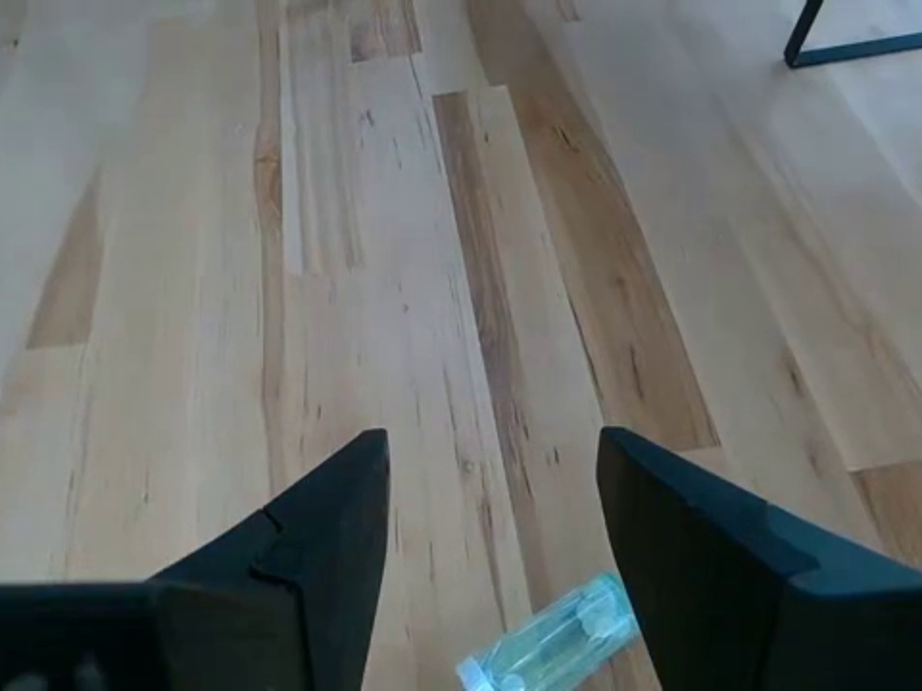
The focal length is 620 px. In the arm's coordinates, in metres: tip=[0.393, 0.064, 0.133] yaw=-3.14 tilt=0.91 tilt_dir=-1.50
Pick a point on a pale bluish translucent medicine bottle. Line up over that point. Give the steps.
Pale bluish translucent medicine bottle: pixel (544, 655)
Going straight down, the gripper lands at: (507, 591)
Offset right in the picture: about 0.011 m
Offset up in the picture: about -0.022 m
Picture right, in the arm's axes = (cos(yaw), sin(yaw)) = (cos(-3.14), sin(-3.14)) = (-1.000, -0.002)
Picture up, in the arm's axes = (-sin(yaw), cos(yaw)) = (0.002, -1.000)
Move = offset right * picture right + offset up * picture up = 0.011 * (-1.000, -0.002) + (-0.022) * (0.002, -1.000) = (-0.011, 0.022) m
Target = tip + move = (0.393, 0.064) + (-0.011, 0.022) = (0.382, 0.086) m
Length of the move = sqrt((-0.011)^2 + 0.022^2) = 0.025 m
Already lined up (within 0.02 m)? 0.025 >= 0.02, so no
